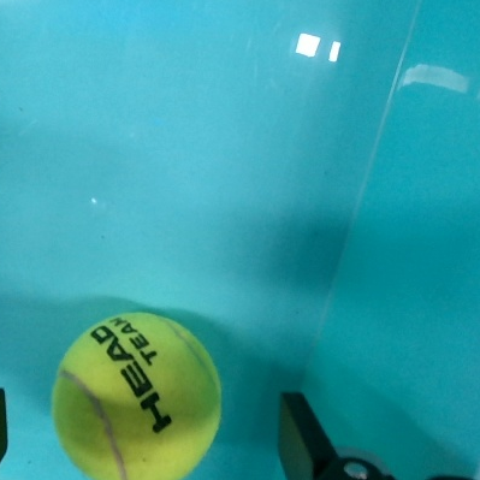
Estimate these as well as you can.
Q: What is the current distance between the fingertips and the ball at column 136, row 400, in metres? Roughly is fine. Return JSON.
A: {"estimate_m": 0.01}
